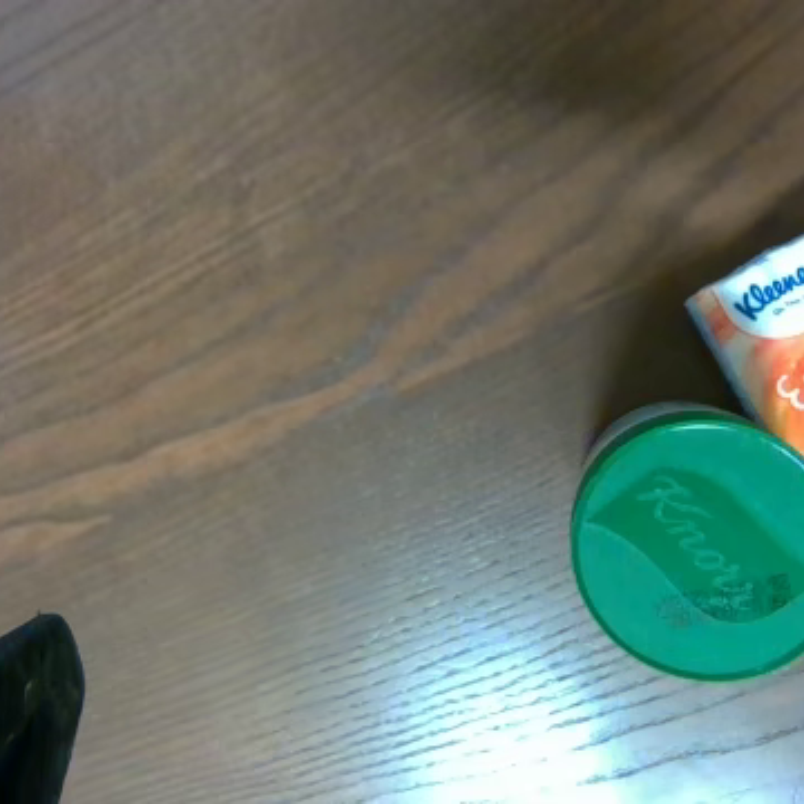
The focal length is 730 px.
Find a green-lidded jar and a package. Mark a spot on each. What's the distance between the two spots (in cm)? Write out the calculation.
Green-lidded jar: pixel (709, 523), depth ≈ 17.5 cm
Package: pixel (802, 322), depth ≈ 21.6 cm
Difference across the image ≈ 6.9 cm
Depth difference = 21.6 - 17.5 = 4.1 cm
Distance = √(difference across the image² + depth difference²) = √(6.9² + 4.1²) = 8.0 cm
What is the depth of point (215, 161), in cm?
29.8
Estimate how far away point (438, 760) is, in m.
0.283
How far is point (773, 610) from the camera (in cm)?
17.3
